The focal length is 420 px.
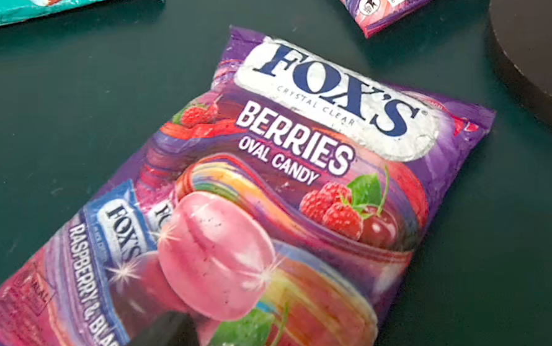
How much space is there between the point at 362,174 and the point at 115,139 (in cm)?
13.1

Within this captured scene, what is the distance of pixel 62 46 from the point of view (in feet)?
0.913

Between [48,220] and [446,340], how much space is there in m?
0.176

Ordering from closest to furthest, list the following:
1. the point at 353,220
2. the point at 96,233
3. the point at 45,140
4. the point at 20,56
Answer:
the point at 353,220, the point at 96,233, the point at 45,140, the point at 20,56

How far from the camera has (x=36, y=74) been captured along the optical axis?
27.0 centimetres

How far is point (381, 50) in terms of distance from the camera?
22.5 cm

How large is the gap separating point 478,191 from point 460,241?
0.024 meters

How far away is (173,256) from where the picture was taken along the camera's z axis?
16.9 centimetres

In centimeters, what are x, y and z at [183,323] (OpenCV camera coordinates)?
(-1.7, 2.8, 10.2)

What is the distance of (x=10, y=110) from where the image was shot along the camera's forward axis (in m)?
0.259

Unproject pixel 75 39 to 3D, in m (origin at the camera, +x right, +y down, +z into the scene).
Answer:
(-0.114, -0.076, 0.279)

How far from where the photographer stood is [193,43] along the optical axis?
258 millimetres

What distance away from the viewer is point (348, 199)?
16.4cm

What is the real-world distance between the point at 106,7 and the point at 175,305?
20.2cm

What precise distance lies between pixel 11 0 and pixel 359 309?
26.7cm

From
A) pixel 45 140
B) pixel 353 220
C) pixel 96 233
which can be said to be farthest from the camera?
pixel 45 140

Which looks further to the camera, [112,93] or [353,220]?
[112,93]

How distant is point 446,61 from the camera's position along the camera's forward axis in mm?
211

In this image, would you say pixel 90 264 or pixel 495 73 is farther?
pixel 495 73

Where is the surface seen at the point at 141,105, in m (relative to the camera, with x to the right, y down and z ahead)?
(-0.067, -0.035, 0.243)

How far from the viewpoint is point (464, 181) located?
0.589 feet

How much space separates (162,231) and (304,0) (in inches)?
6.16

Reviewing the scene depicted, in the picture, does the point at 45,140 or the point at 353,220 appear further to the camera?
the point at 45,140
